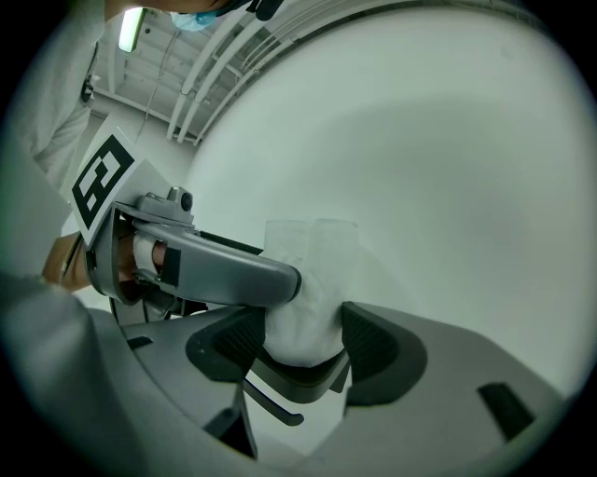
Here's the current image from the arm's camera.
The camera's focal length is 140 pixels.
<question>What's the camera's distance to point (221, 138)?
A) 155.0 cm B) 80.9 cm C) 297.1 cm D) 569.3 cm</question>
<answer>B</answer>
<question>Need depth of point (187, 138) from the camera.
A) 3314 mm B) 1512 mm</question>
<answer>B</answer>
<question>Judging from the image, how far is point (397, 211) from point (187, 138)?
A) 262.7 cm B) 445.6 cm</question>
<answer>A</answer>
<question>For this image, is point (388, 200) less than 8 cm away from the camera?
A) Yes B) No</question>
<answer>B</answer>
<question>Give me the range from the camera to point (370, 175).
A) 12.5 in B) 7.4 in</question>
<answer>B</answer>
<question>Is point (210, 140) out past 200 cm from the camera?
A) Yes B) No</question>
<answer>B</answer>
